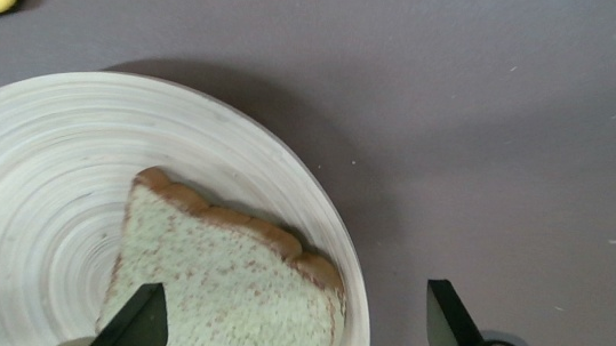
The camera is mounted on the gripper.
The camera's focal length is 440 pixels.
Input: tcp to the plate at 53,146 along the approach axis, how far
Give it in meters. Tell me briefly.
Output: 0.085 meters forward.
Input: Compute the depth of the bread at 256,304 in camera coordinates. Give it in meters. Answer in a sentence.
Output: I'd estimate 0.247 meters.
Input: Is my end effector aligned on the bread at 256,304 inside 0.02 meters? (Y/N)
Output: N
Input: left or right for the plate at 53,146
Answer in a sentence.
Output: That's left.
